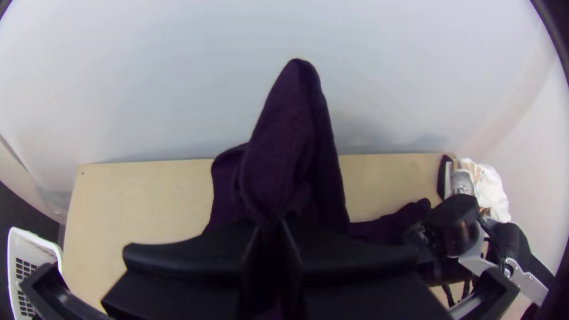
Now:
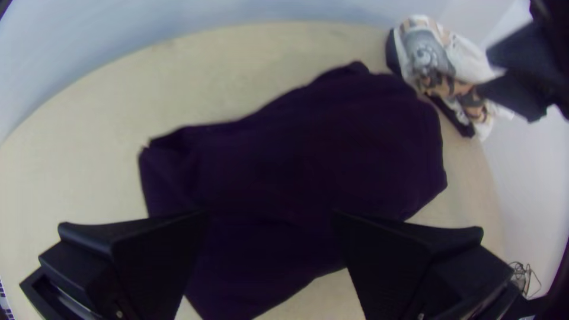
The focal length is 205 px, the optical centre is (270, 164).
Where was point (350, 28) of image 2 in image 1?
[420, 159]
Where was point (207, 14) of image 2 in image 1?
[342, 139]
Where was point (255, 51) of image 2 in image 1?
[373, 182]
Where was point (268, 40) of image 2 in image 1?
[378, 173]
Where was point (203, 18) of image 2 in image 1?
[338, 140]
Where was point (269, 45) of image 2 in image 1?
[379, 178]
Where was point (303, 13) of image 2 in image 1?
[393, 142]
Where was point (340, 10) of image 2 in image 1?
[415, 138]
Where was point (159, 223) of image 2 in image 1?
on the gripper
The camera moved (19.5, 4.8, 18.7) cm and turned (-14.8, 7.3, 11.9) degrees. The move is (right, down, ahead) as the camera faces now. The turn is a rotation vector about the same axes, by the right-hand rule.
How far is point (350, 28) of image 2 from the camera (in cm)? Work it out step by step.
Same point in image 1: (420, 159)
Lens distortion: too large to triangulate
Depth ≈ 32.8 cm
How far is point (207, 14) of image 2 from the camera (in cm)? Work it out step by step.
Same point in image 1: (342, 139)
Lens distortion: too large to triangulate
Depth ≈ 27.1 cm
